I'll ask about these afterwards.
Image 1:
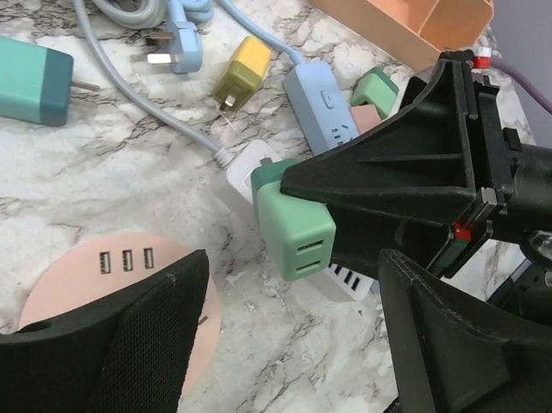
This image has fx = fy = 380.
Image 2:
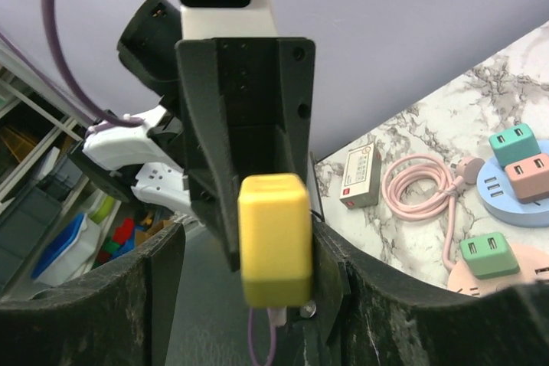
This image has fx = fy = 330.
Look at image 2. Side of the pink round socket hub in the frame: right.
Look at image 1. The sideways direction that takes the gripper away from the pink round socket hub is right.
